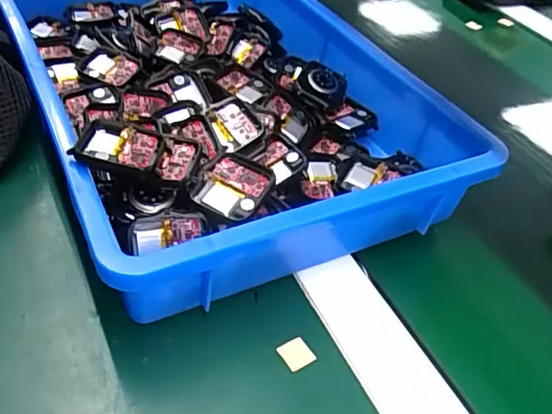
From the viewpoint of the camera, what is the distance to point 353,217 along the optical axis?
295mm

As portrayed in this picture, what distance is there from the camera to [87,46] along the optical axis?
42.6 centimetres

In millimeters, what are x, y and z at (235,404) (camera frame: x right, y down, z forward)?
(-20, 96, 267)

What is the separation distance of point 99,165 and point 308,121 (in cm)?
19.2

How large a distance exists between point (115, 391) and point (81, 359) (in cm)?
2.5

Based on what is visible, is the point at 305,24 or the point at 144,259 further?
the point at 305,24

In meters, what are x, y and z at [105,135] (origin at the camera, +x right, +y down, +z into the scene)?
(-0.095, -0.040, 0.295)

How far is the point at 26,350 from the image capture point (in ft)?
0.88

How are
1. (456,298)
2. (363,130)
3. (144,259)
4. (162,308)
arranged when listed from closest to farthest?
(144,259) < (162,308) < (456,298) < (363,130)

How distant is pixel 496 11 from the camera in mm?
709

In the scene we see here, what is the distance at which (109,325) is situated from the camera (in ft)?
0.94

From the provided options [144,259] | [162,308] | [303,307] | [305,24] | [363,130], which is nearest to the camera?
[144,259]

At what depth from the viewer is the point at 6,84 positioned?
13.33 inches

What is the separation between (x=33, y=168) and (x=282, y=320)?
198 millimetres

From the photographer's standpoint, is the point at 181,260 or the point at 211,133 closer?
the point at 181,260

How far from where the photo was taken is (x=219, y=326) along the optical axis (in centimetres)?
29.4

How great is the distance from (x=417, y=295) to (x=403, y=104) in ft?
0.46

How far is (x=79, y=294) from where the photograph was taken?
0.972 feet

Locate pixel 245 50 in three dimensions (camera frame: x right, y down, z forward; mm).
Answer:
(-26, -132, 457)

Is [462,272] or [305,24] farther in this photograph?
[305,24]

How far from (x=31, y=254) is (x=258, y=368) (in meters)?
0.15

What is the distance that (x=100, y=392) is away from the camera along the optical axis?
25.8 cm

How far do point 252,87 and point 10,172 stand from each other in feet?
0.61
